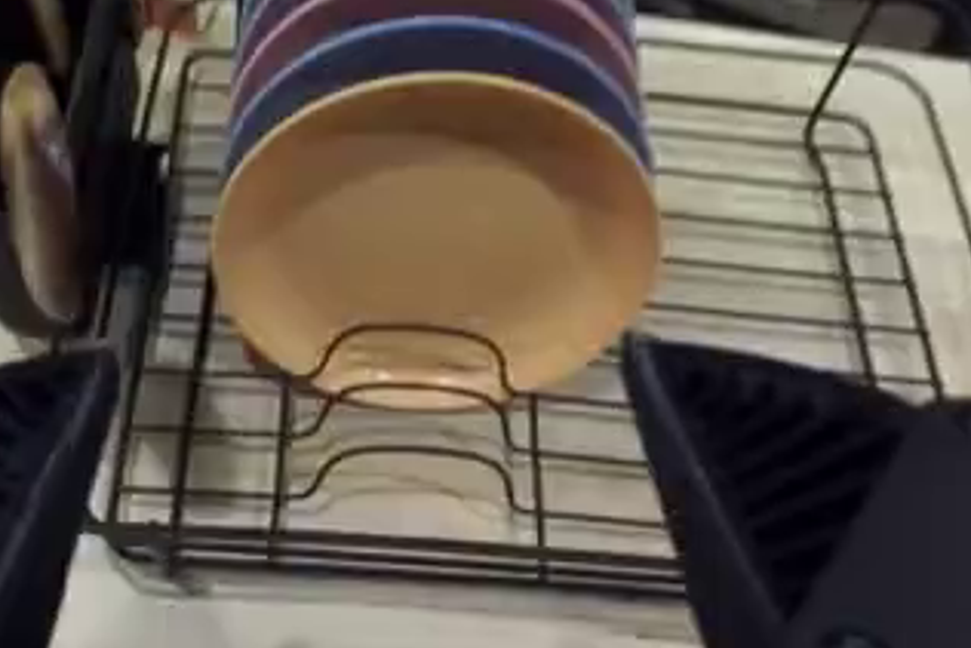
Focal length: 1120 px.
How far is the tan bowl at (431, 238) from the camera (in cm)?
43.7
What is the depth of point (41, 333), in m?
0.47
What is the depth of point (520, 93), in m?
0.39
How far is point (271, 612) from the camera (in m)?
0.45
